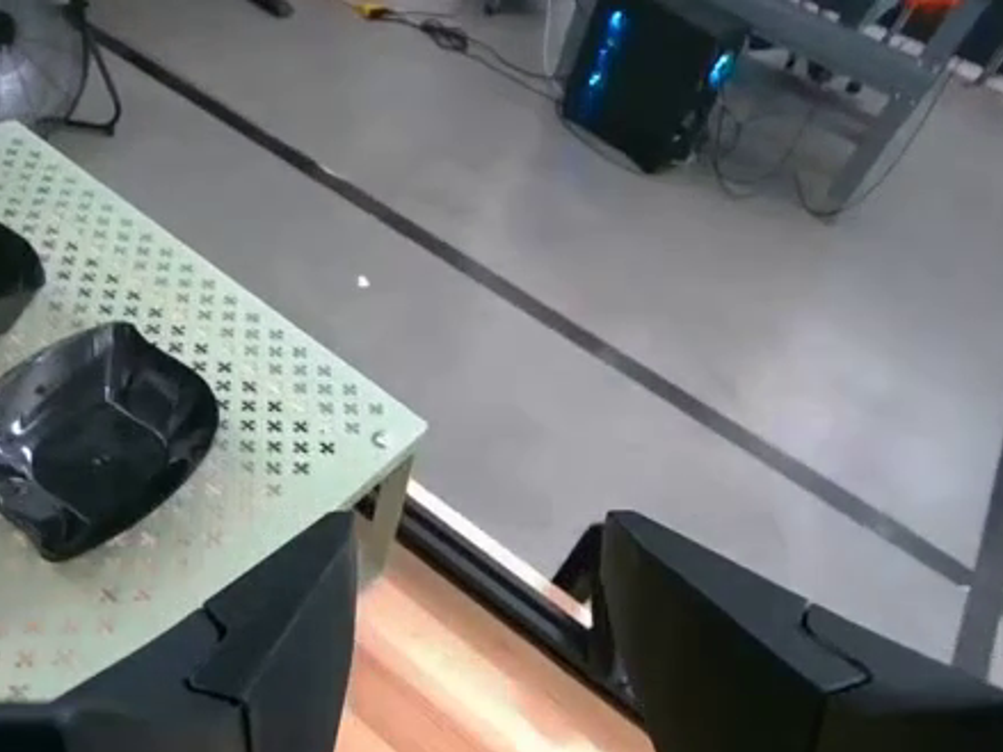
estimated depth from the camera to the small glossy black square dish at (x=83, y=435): 28.9 cm
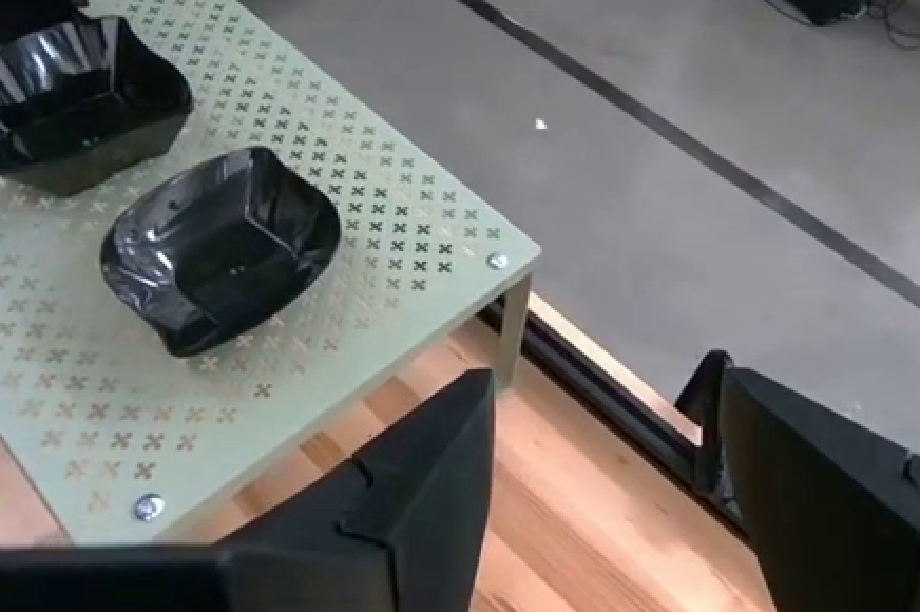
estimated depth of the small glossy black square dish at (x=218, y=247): 29.8 cm
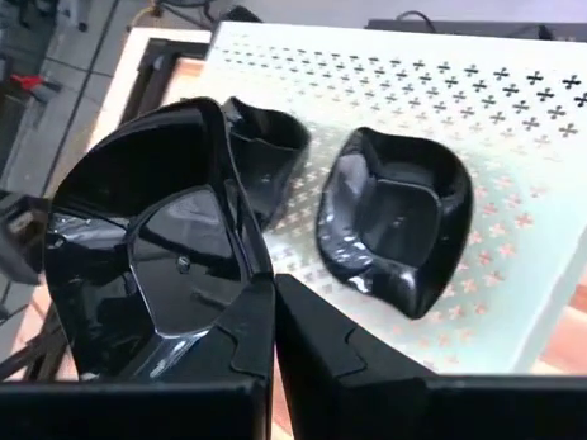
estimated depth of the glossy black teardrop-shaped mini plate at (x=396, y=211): 23.8 cm
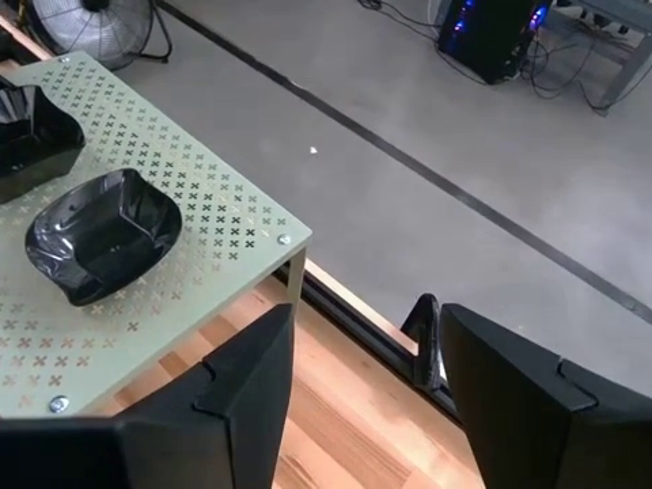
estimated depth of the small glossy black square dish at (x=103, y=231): 29.6 cm
